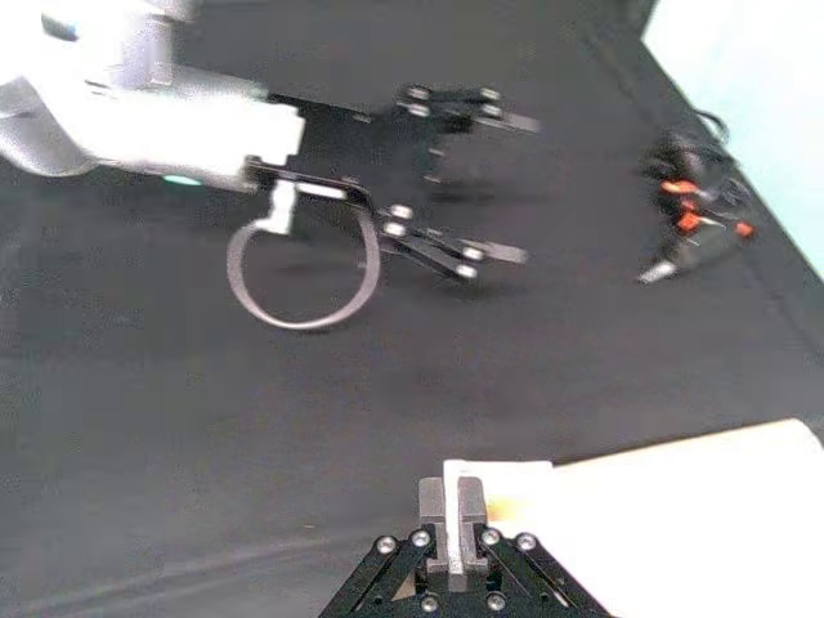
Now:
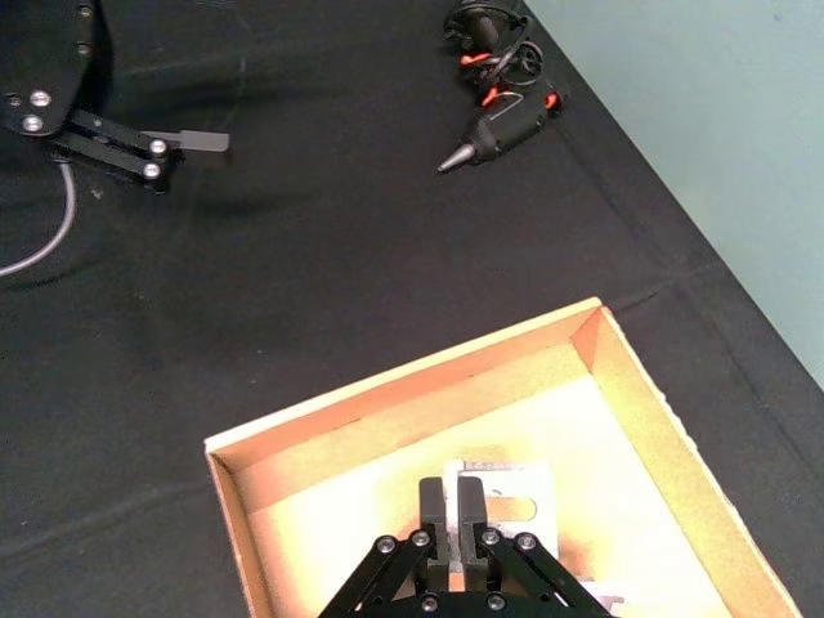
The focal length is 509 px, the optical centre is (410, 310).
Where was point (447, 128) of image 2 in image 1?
[643, 242]
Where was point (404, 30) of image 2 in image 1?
[605, 151]
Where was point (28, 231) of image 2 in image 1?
[311, 289]
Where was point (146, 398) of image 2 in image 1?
[396, 440]
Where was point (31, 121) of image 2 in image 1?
[396, 228]
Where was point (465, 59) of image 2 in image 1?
[666, 185]
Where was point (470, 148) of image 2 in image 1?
[670, 265]
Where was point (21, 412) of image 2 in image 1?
[305, 434]
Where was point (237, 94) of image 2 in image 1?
[467, 194]
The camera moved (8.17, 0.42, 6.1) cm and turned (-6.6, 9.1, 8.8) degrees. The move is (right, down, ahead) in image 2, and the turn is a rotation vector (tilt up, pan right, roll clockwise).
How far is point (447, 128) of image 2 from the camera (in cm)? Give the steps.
Same point in image 1: (643, 242)
Lens distortion: small
Corrected for the turn = (643, 242) rotated by (6.6, -9.1, -8.8) degrees = (539, 159)
Parallax in x = 539 - 447 = 92 px
Pixels from centre = 539 - 410 = 129 px
Depth = (focal length · move right - pixels from centre · move ahead) / parallax = (509 · 8.17 - 129 · 6.1) / 92 = (4158.53 - 786.9) / 92 = 3371.63 / 92 = 36.6 cm
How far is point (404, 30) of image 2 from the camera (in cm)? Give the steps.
Same point in image 1: (605, 151)
Lens distortion: small
Corrected for the turn = (605, 151) rotated by (6.6, -9.1, -8.8) degrees = (493, 70)
Parallax in x = 493 - 404 = 89 px
Pixels from centre = 493 - 410 = 83 px
Depth = (focal length · move right - pixels from centre · move ahead) / parallax = (509 · 8.17 - 83 · 6.1) / 89 = (4158.53 - 506.3) / 89 = 3652.23 / 89 = 41.0 cm
